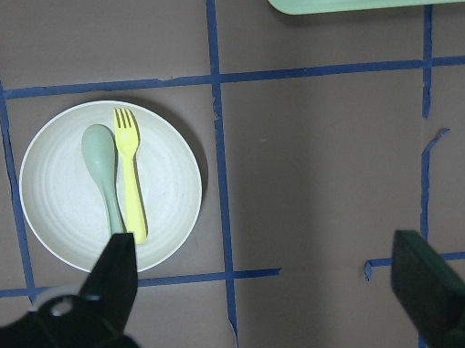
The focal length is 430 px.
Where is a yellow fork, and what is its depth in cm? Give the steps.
Location: (130, 177)
Endpoints: (124, 108), (139, 244)
Apparent span = √((139 − 124)² + (244 − 108)²) = 137 px
True span ≈ 16.1 cm
Distance from the camera = focal length × true span ÷ apparent span = 430 × 16.1 ÷ 137 = 50.5 cm
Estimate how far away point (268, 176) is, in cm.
50.3
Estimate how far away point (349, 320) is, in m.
0.539
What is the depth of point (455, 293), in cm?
10.8
